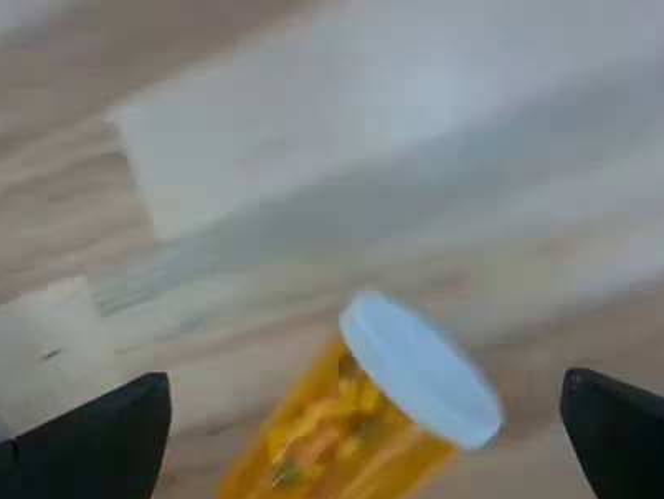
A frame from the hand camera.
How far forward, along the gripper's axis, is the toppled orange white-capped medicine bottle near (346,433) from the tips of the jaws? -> About 1.3 centimetres, forward only.
